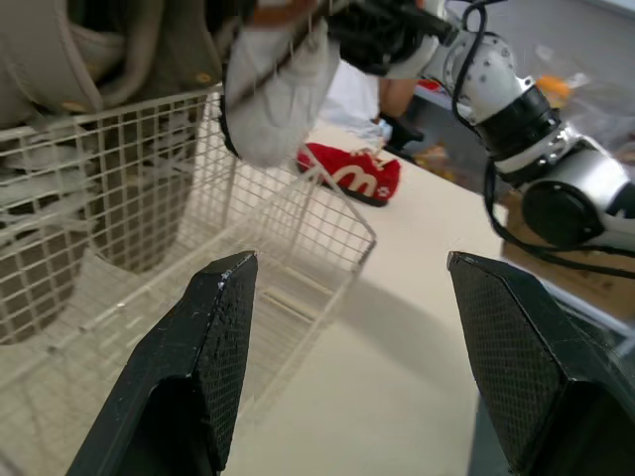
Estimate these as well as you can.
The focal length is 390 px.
How far does the spot at (173, 29) lie from the point of view of this shot? Tell me briefly. -> Roughly 21.0 centimeters from the viewpoint.
Could you estimate how far the spot at (591, 187) is from the camera? Tell me briefly. -> It's 29.9 centimeters away.
Is the spot at (299, 65) or the spot at (583, 231) the nearer one? Tell me briefly. -> It looks like the spot at (299, 65) is nearer.
Depth check: is the spot at (9, 232) in front of the spot at (89, 93) from the camera's point of view? Yes or no? -> No
camera to the spot at (128, 114) distance pls
Tell me briefly. -> 21.2 centimeters or so.
The spot at (591, 187) from the spot at (128, 114), distance? Tell me briefly. -> Somewhere around 32.8 centimeters.
